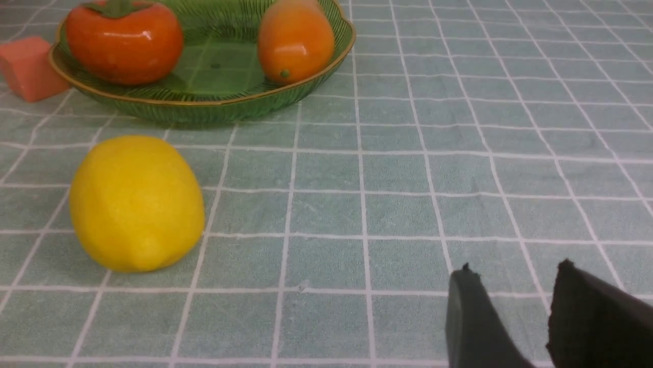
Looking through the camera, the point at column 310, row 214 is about 0.30 m away.
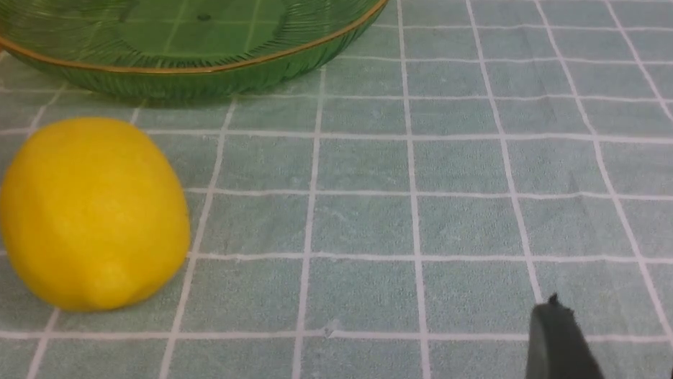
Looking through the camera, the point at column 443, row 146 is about 0.34 m away.
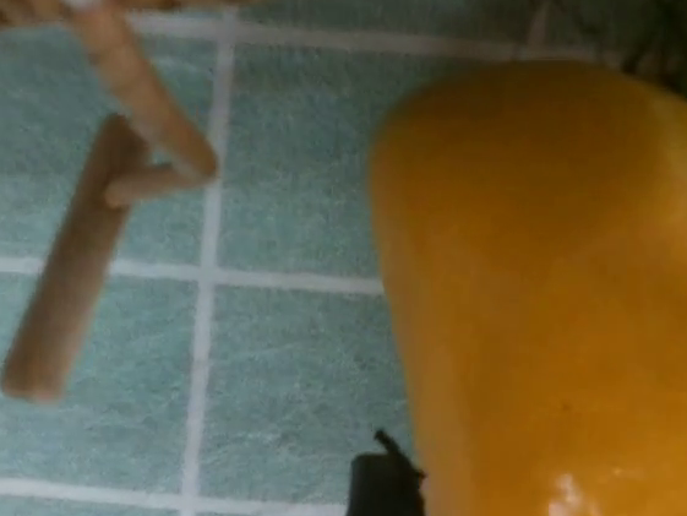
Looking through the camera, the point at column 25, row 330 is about 0.14 m away.
